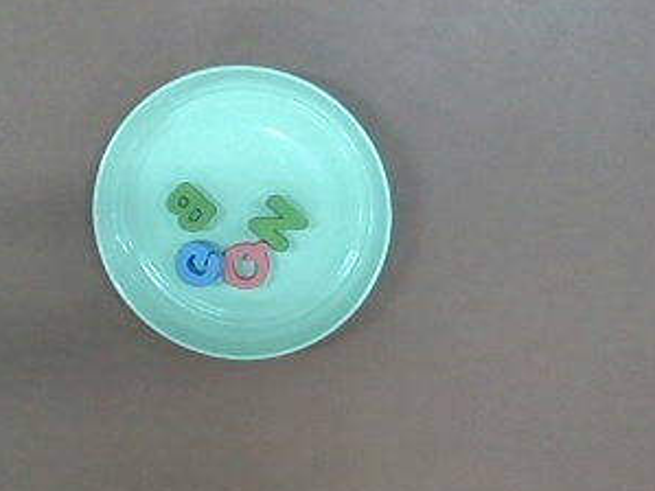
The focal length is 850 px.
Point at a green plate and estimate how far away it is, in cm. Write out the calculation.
Pixel: (239, 204)
Edge pixels: (93, 212), (391, 212)
Size in the image = 391 - 93 = 298 px
Actual size ~ 19.9 cm
Distance = focal length * actual size / size in the image = 850 * 19.9 / 298 = 56.8 cm
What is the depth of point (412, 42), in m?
0.569
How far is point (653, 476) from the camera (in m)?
0.630
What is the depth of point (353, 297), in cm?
58.0
